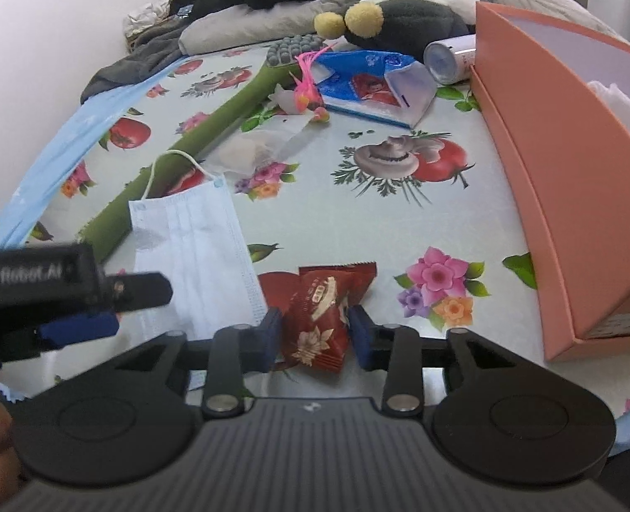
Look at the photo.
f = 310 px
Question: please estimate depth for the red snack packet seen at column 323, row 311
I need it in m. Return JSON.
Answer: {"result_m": 0.144}

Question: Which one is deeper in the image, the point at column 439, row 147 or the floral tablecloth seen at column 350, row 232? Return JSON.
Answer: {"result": "point at column 439, row 147"}

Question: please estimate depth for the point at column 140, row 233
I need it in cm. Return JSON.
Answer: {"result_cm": 25.8}

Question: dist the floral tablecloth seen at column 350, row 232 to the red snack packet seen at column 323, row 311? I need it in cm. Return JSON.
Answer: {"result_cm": 9.0}

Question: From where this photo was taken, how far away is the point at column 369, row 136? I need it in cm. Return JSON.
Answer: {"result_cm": 28.2}

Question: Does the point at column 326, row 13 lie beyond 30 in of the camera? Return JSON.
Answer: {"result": false}

